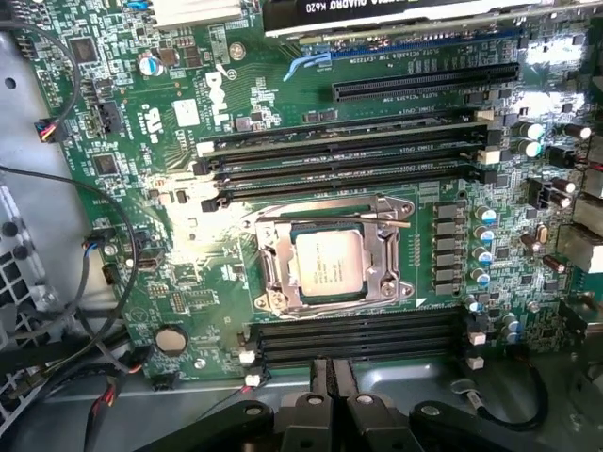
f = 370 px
Operator: What depth would a depth sensor at the camera report for the motherboard seen at [188, 122]?
Robot: 20.2cm
Operator: If I'm looking through this camera, how far away is the spot at [134, 37]?
Robot: 18.6cm
Operator: What's the camera depth reading for the cpu seen at [327, 266]?
Robot: 22.6cm
Operator: Quick one: depth of the spot at [409, 89]?
Robot: 18.6cm
